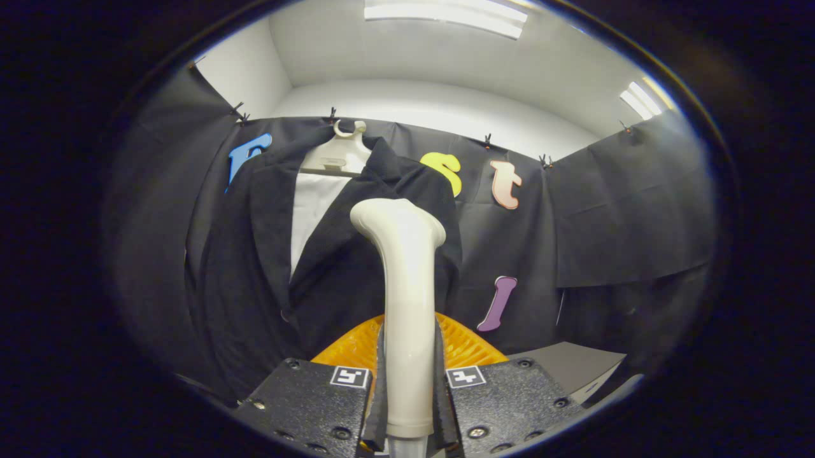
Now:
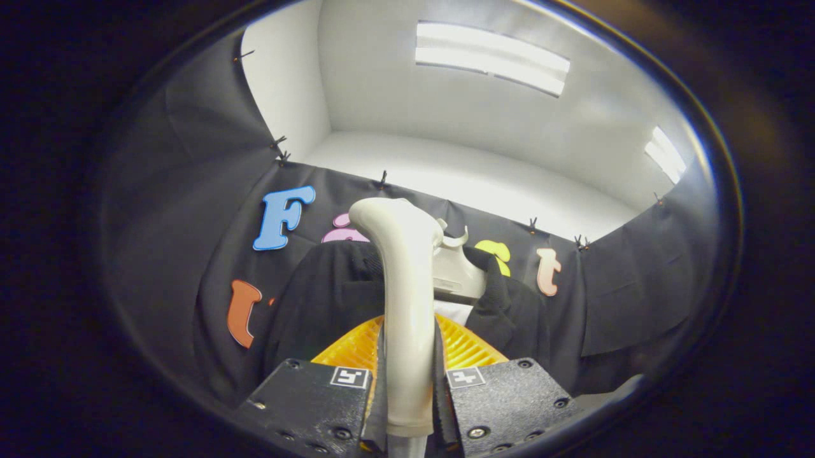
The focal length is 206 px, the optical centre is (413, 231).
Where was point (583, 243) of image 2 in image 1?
[547, 162]
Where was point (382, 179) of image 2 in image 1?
[331, 114]
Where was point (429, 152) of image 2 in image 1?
[387, 87]
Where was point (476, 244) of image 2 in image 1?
[422, 156]
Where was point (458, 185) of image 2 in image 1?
[415, 112]
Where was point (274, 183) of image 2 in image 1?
[237, 140]
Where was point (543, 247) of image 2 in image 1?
[499, 160]
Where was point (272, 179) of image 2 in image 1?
[235, 137]
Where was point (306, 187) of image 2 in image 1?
[264, 135]
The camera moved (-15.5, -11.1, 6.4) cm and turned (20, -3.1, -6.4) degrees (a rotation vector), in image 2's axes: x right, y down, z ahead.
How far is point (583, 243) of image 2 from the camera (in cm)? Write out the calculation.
Match in image 1: (547, 162)
Lens distortion: too large to triangulate
Depth by eye ≈ 91.6 cm
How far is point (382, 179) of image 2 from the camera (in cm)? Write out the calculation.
Match in image 1: (331, 114)
Lens distortion: too large to triangulate
Depth by eye ≈ 96.2 cm
